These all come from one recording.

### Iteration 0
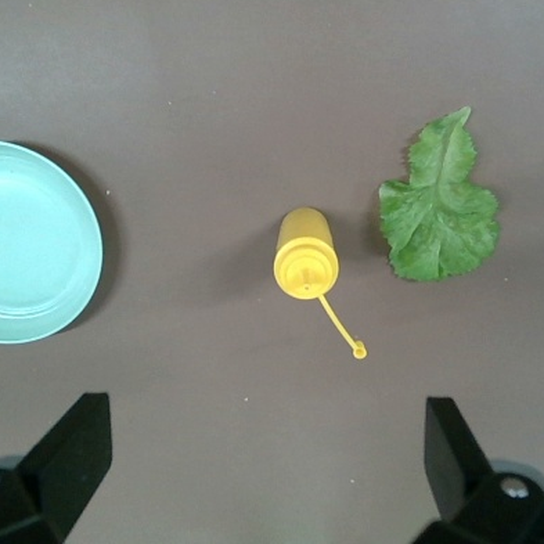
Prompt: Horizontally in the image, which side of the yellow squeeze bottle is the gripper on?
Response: left


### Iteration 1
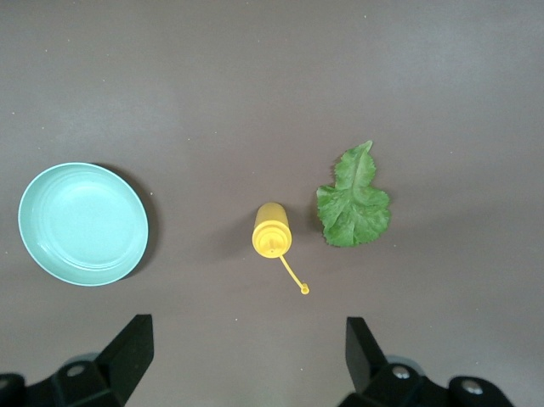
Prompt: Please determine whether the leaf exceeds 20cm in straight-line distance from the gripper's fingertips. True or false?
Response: true

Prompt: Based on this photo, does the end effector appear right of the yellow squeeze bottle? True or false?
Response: false


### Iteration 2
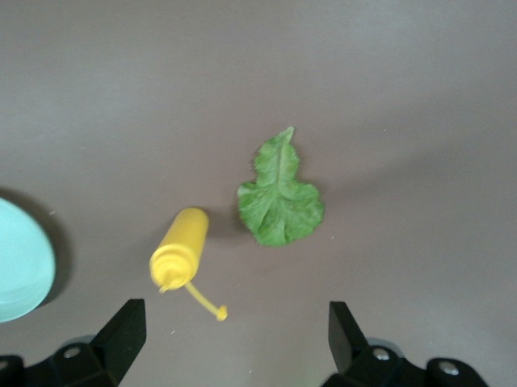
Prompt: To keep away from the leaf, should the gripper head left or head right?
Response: left

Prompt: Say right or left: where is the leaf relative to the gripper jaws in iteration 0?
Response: right

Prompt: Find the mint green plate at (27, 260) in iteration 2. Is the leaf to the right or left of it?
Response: right

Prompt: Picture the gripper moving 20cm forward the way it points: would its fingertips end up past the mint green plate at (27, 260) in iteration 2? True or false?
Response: false

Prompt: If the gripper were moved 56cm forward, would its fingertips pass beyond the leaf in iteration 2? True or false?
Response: true

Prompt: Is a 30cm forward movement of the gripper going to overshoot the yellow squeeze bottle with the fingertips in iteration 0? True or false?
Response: true

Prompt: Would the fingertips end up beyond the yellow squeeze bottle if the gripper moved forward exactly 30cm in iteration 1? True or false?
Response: true

